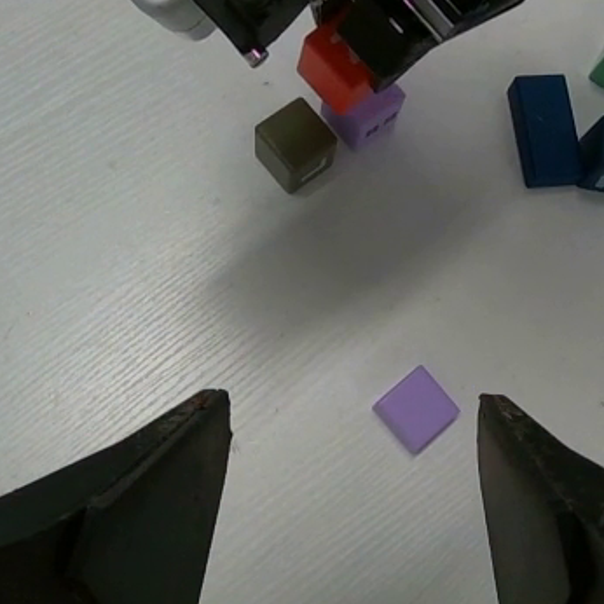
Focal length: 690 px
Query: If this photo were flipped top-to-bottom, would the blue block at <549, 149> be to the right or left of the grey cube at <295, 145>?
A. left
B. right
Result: B. right
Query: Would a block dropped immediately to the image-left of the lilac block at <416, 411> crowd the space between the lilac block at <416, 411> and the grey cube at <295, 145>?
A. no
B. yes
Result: B. yes
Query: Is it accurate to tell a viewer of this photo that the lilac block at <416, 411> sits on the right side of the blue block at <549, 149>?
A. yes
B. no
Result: B. no
